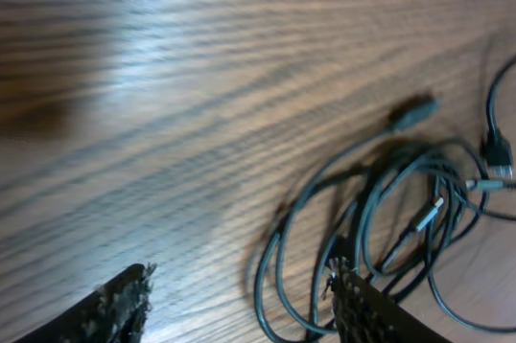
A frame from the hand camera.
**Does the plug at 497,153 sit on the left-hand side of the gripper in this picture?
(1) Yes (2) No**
(2)

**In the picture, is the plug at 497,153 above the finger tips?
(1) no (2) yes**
(2)

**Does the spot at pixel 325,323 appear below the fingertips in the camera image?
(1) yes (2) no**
(1)

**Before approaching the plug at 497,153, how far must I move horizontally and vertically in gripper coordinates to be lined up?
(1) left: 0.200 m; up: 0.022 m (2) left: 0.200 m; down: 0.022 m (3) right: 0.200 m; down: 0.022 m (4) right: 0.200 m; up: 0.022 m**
(3)

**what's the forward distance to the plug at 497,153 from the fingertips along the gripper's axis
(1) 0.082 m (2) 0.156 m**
(2)

